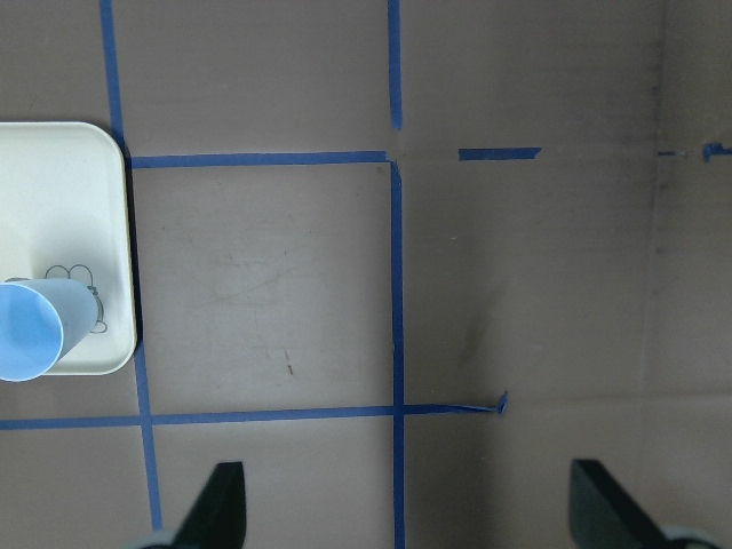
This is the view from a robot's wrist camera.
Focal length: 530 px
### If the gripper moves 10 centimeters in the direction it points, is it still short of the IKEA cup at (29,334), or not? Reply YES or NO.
YES.

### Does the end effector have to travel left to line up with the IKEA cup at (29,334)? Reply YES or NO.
YES.

